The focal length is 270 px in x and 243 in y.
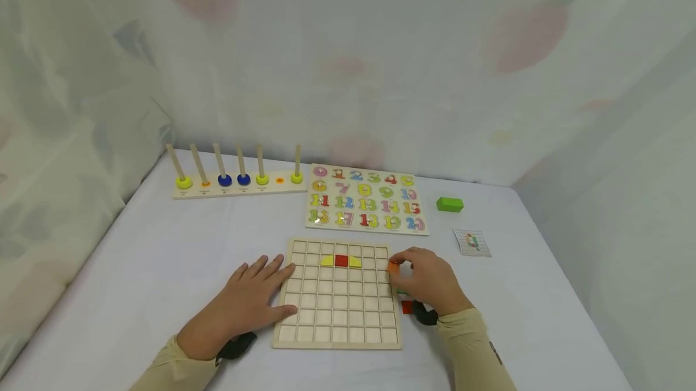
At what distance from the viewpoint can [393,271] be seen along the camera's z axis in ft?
1.772

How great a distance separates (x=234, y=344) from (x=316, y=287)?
16.3 cm

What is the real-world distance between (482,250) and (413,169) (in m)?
0.306

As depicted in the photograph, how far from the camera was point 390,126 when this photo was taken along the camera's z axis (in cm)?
69.4

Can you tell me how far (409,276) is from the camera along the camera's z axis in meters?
0.494

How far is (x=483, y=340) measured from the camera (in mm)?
418

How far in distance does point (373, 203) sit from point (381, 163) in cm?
14.9

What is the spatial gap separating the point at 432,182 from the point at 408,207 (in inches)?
7.13

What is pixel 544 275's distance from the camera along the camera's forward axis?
64.5 cm

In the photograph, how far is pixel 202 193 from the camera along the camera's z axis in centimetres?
63.1

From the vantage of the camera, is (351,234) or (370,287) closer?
(370,287)

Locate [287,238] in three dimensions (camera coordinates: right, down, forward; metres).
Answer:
(-0.130, 0.101, 0.587)

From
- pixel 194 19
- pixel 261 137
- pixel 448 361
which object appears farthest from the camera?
pixel 261 137

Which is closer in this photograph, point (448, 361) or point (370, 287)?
point (448, 361)

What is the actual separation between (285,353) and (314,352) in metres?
0.046

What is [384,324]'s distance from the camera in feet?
1.649

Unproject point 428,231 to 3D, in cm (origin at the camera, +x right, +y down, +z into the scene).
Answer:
(20.0, 10.0, 67.2)

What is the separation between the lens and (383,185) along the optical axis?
2.471 ft

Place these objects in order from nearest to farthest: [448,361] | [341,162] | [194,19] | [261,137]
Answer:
[448,361] < [194,19] < [261,137] < [341,162]

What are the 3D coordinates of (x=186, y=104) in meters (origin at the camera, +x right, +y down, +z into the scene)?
(-0.370, -0.232, 0.625)

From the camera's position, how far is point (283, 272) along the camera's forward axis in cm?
51.3

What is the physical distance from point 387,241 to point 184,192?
0.479 metres

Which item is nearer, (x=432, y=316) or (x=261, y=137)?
(x=432, y=316)
